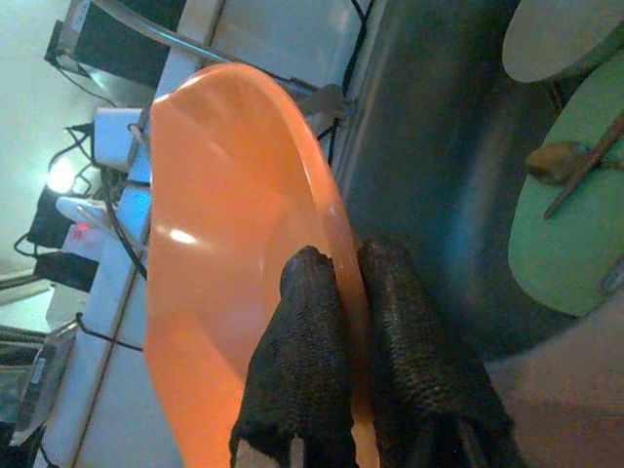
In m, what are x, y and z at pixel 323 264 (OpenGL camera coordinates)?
(0.002, -0.005, -0.083)

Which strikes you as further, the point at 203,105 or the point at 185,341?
the point at 185,341

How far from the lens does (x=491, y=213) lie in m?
0.434

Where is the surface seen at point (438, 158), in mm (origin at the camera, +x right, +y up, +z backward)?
(149, 95, -467)

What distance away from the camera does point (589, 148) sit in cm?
33.5

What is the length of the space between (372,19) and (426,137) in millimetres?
202

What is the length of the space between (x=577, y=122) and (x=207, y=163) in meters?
0.338

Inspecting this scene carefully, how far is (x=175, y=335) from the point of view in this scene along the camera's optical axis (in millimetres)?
238

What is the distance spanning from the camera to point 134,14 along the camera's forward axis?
416mm

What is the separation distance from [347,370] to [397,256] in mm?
27

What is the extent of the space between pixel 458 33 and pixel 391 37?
0.264ft

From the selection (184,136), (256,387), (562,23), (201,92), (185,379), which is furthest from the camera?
(562,23)

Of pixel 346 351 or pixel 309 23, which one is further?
pixel 309 23

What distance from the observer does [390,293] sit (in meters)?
0.071

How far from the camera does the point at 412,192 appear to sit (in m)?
0.461

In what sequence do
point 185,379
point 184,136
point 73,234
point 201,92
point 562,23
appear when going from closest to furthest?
point 201,92 → point 184,136 → point 185,379 → point 562,23 → point 73,234

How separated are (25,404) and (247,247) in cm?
38.5

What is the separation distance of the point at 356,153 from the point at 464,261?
172 mm

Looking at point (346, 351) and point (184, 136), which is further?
point (184, 136)

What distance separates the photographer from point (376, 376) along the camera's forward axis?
0.064m

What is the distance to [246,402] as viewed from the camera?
0.208 feet

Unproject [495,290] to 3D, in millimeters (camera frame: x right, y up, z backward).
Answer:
(182, -51, -390)

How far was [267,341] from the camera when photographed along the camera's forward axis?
6.9 cm
